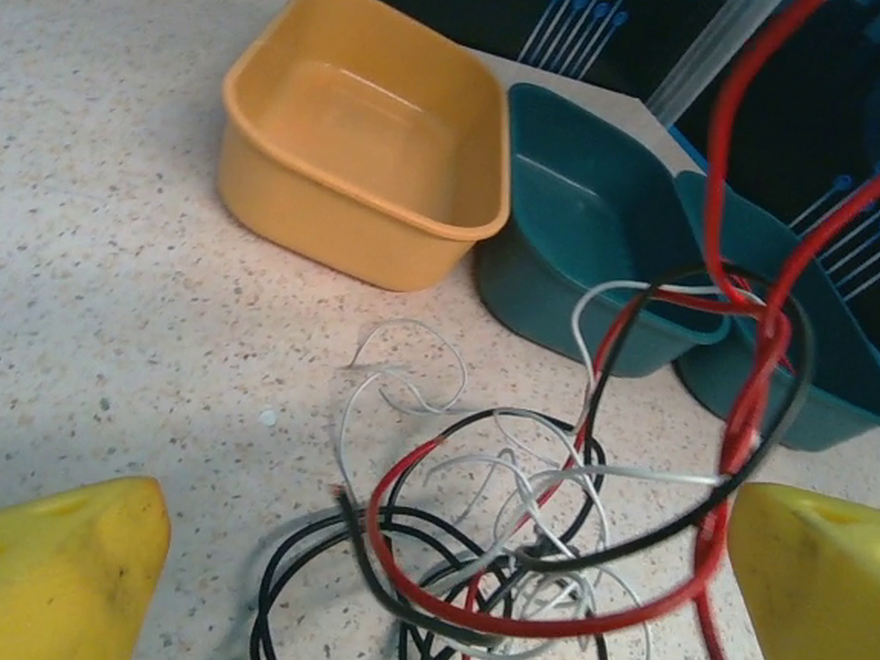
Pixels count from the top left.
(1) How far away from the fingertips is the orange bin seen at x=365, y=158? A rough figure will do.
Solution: About 353 mm.
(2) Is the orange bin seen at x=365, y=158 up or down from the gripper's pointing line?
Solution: Down.
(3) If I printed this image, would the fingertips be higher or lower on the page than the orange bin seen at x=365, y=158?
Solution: Lower.
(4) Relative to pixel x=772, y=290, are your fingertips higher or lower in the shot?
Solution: Lower.
